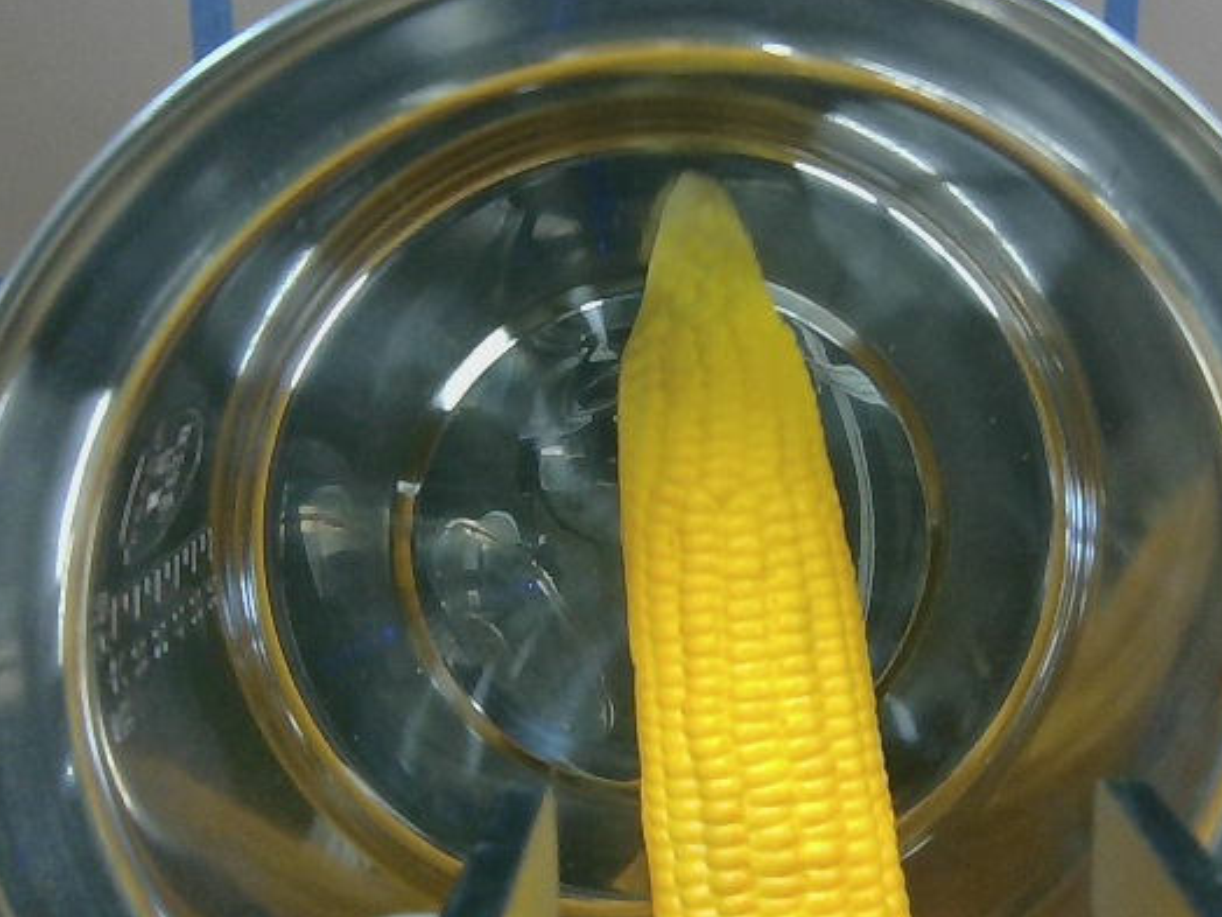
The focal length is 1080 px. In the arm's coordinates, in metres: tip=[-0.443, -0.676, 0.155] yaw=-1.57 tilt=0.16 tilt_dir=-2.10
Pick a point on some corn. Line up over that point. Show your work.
Corn: pixel (740, 577)
Where the gripper would land: (769, 705)
Gap right in the image ≈ -0.004 m
Gap up in the image ≈ 0.023 m
Image right, in the arm's axes = (cos(yaw), sin(yaw)) = (cos(-1.57), sin(-1.57)) = (0.001, -1.000)
Image up, in the arm's axes = (-sin(yaw), cos(yaw)) = (1.000, 0.001)
Move = gap right × image right + gap up × image up = -0.004 × (0.001, -1.000) + 0.023 × (1.000, 0.001) = (0.023, 0.004) m
Target = tip + move = (-0.443, -0.676) + (0.023, 0.004) = (-0.420, -0.672) m
Length of the move = √(0.023² + 0.004²) = 0.023 m
Lined up before the move (within 0.02 m)? 0.023 ≥ 0.02, so no
